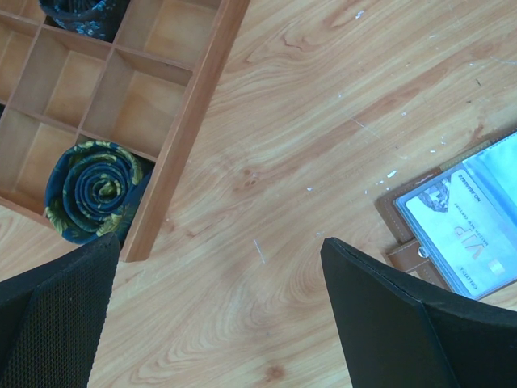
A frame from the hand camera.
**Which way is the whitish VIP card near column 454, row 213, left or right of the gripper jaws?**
right

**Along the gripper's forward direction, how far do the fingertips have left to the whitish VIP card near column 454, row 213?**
87 mm

